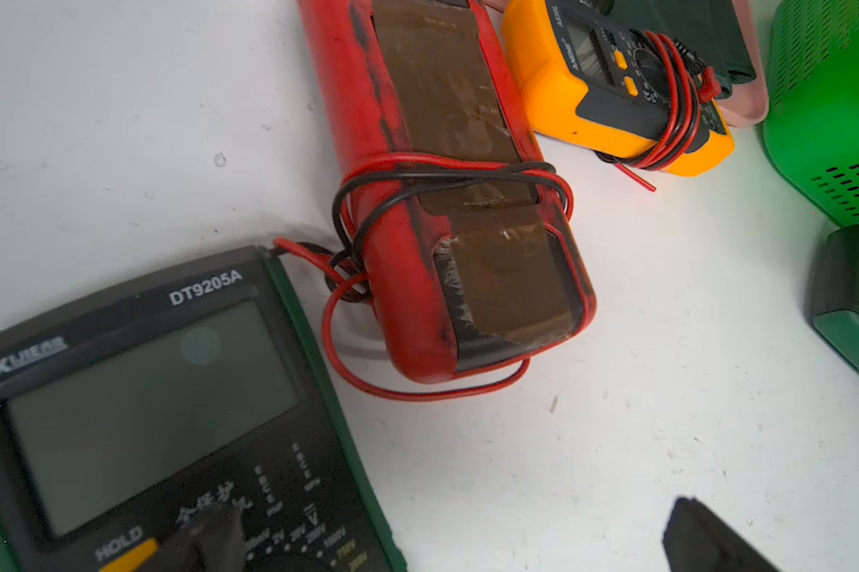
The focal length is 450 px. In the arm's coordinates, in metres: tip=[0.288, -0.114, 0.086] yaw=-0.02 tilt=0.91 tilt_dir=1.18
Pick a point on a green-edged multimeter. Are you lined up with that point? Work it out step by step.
Green-edged multimeter: at (149, 409)
Where the gripper would land if lowered vertically: (386, 496)
Offset right in the picture: about -0.067 m
Offset up in the picture: about 0.024 m
Picture right, in the arm's axes = (cos(yaw), sin(yaw)) = (cos(-0.02), sin(-0.02)) = (1.000, -0.020)
Picture up, in the arm's axes = (-sin(yaw), cos(yaw)) = (0.020, 1.000)
Move = offset right * picture right + offset up * picture up = -0.067 * (1.000, -0.020) + 0.024 * (0.020, 1.000) = (-0.067, 0.025) m
New position = tip + move = (0.288, -0.114) + (-0.067, 0.025) = (0.221, -0.089) m
Distance to move = sqrt((-0.067)^2 + 0.025^2) = 0.072 m
Lined up (within 0.02 m)? 0.072 >= 0.02, so no
